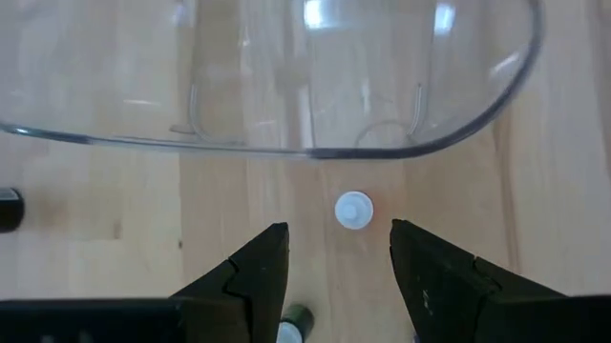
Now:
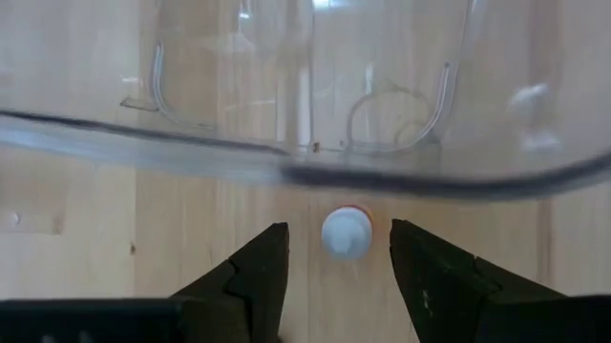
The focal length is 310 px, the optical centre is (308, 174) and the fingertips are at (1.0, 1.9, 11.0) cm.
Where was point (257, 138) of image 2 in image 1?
[274, 147]
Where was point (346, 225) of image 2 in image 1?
[352, 202]
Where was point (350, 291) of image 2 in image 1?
[361, 263]
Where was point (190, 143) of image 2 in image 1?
[221, 149]
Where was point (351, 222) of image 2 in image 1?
[356, 200]
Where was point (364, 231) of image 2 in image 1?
[367, 207]
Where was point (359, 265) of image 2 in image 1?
[367, 243]
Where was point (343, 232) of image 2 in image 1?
[350, 208]
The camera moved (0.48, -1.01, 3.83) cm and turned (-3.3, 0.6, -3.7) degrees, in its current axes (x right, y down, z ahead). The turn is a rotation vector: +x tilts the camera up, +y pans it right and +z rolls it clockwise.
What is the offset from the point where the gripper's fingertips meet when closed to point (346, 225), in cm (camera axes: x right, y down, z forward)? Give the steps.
Match in image 1: (352, 202)
Lens distortion: small
Corrected for the turn = (352, 202) rotated by (3.3, -0.6, 3.7) degrees = (347, 187)
Shift in y = 187 - 225 = -38 px
Pixels from centre = 187 - 174 = 13 px
Depth = (focal length · move down - pixels from centre · move ahead) / shift = (310 · (-1.01) - 13 · 3.83) / (-38) = (-313.1 - 49.79) / (-38) = -362.89 / (-38) = 9.5 cm
Right of the camera = (x - centre x) · depth / focal length = (346 - 308) · 9.5 / 310 = 1.2 cm
Down from the camera = (y - centre y) · depth / focal length = (225 - 174) · 9.5 / 310 = 1.6 cm
Offset = (right, down, depth) - fingertips = (1.2, 1.6, 9.5) - (1.0, 1.9, 11.0) = (0.2, -0.3, -1.5) cm
Between the fingers? yes
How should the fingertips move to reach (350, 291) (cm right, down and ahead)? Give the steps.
Match in image 1: (361, 263)
Lens distortion: small
Corrected for the turn = (361, 263) rotated by (3.3, -0.6, 3.7) degrees = (352, 247)
Shift in y = 247 - 291 = -44 px
Pixels from centre = 247 - 174 = 73 px
Depth = (focal length · move down - pixels from centre · move ahead) / shift = (310 · (-1.01) - 73 · 3.83) / (-44) = (-313.1 - 279.59) / (-44) = -592.69 / (-44) = 13.5 cm
Right of the camera = (x - centre x) · depth / focal length = (350 - 308) · 13.5 / 310 = 1.8 cm
Down from the camera = (y - centre y) · depth / focal length = (291 - 174) · 13.5 / 310 = 5.1 cm
Offset = (right, down, depth) - fingertips = (1.8, 5.1, 13.5) - (1.0, 1.9, 11.0) = (0.8, 3.2, 2.5) cm
Between the fingers? no
